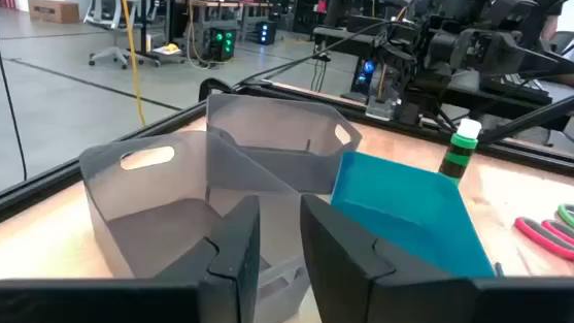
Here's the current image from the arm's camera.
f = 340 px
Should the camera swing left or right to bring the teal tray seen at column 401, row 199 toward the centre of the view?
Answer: right
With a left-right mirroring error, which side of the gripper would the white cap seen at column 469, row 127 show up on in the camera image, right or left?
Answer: left
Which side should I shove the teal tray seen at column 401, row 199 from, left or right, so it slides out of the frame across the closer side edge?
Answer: left
